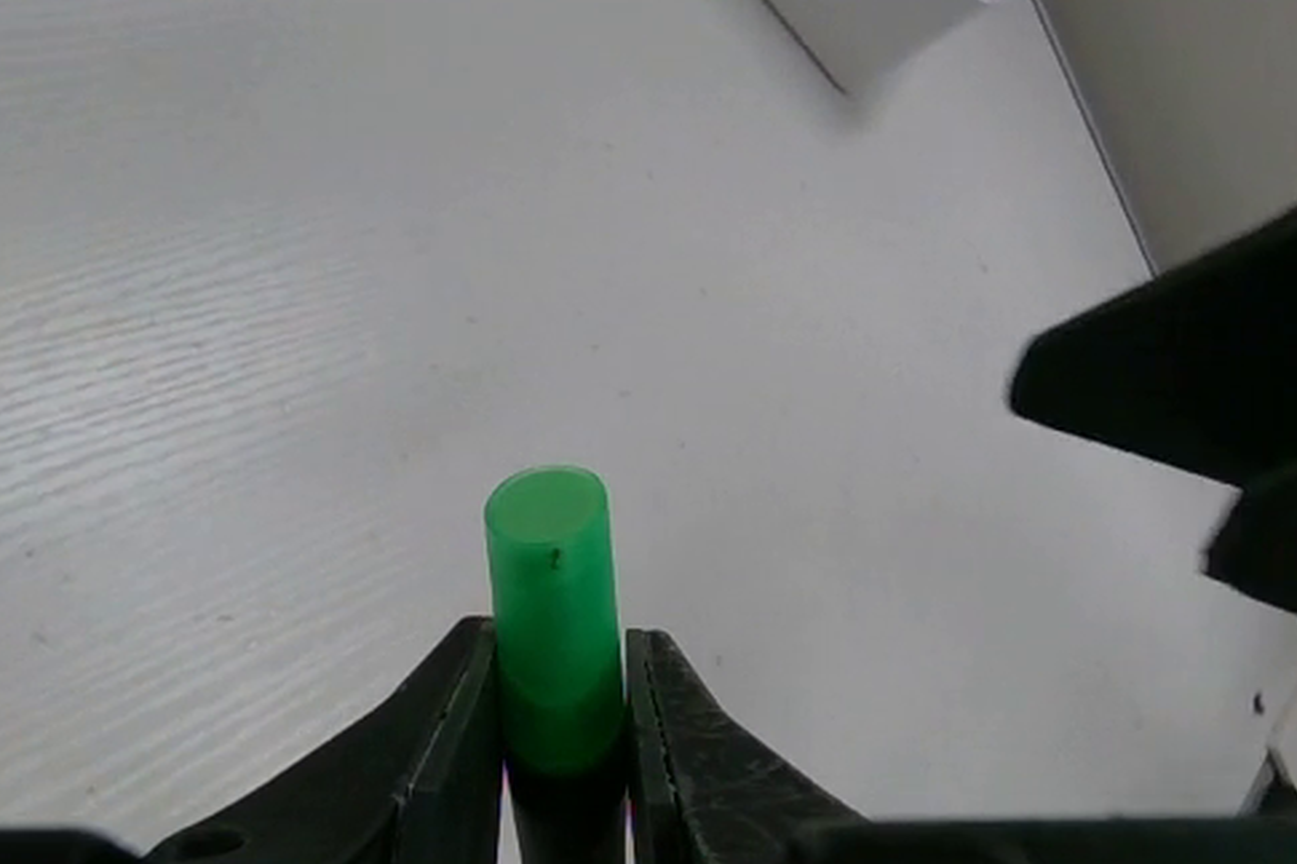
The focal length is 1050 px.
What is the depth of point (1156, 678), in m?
0.509
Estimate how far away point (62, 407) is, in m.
0.234
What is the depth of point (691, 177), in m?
0.381
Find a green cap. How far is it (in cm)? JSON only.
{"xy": [549, 514], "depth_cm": 12.5}
